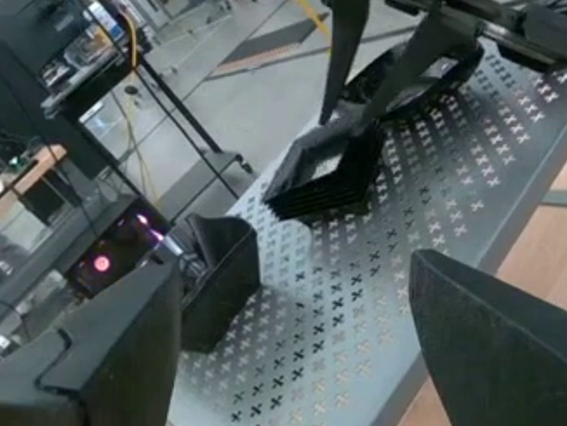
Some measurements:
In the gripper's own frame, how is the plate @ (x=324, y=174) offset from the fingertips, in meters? right: 0.04 m; down: 0.06 m; forward: 0.22 m
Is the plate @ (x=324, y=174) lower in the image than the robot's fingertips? no
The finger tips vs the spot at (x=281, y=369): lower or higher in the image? higher
